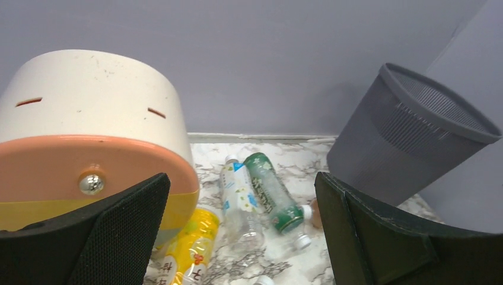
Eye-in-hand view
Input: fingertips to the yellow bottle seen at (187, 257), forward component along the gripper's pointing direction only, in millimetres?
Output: Approximately 30 millimetres.
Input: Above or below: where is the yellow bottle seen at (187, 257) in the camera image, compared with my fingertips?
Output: The yellow bottle seen at (187, 257) appears below the fingertips in the camera image.
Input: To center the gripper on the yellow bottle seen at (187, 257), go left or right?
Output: I'm going with left.
